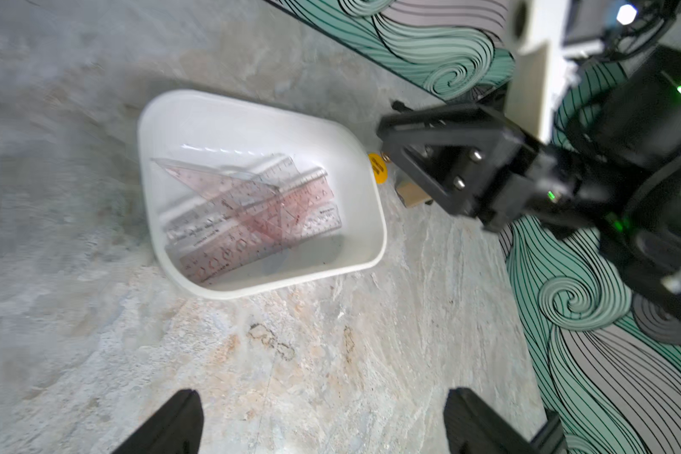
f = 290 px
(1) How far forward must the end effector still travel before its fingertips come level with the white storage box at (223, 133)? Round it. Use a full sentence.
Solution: Along the gripper's pointing direction, the white storage box at (223, 133) lies ahead of the fingertips by 0.24 metres.
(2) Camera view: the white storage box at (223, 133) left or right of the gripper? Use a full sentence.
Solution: The white storage box at (223, 133) is positioned to the gripper's left.
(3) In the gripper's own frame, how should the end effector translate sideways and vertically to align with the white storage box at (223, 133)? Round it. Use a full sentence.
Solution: Aligning the claw with the white storage box at (223, 133) in the gripper frame takes 0.10 metres left and 0.05 metres up.
